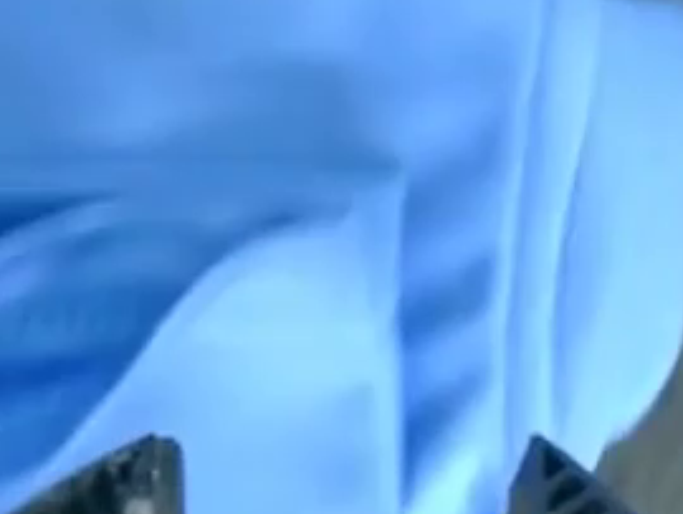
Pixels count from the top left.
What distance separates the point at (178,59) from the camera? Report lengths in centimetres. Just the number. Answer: 15.5
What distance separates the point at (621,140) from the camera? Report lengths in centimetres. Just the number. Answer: 15.2
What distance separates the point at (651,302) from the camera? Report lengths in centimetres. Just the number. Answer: 15.4
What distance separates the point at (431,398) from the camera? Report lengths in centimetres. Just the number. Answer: 14.6
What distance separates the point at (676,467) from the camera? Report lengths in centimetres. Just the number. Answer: 18.0
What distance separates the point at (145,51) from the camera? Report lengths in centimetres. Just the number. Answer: 15.5
